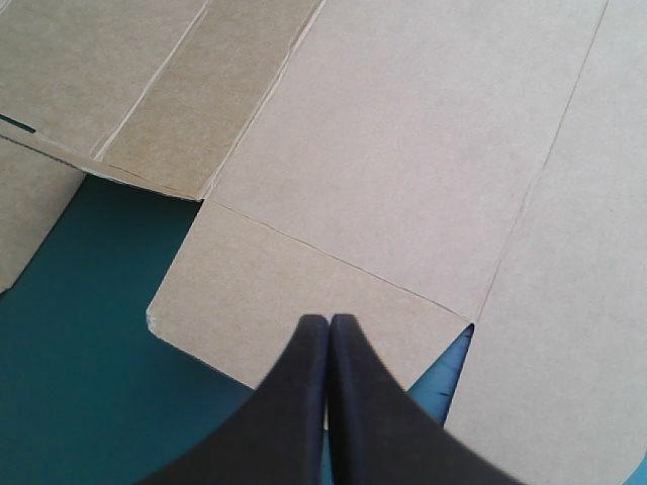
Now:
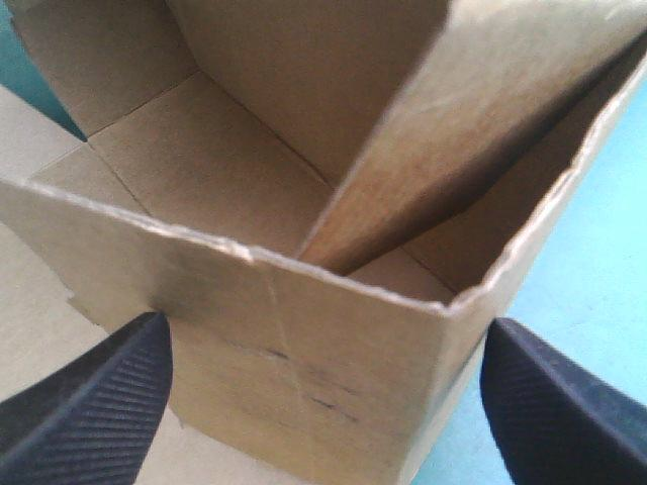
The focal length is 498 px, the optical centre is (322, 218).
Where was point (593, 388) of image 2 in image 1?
on the gripper
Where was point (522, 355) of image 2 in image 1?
on the gripper
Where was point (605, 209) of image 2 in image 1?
out of view
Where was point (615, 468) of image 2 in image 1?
on the gripper
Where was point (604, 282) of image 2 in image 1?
out of view
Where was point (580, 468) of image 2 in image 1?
on the gripper
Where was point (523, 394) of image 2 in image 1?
on the gripper
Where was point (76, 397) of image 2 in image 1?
on the gripper
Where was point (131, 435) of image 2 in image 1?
on the gripper
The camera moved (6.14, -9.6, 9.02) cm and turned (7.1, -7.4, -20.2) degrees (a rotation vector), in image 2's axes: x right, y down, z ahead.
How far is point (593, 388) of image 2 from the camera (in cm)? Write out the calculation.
Same point in image 1: it moves with the camera, so can't triangulate
Depth ≈ 8.7 cm
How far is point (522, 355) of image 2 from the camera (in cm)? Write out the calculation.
Same point in image 1: it moves with the camera, so can't triangulate
Depth ≈ 10.1 cm
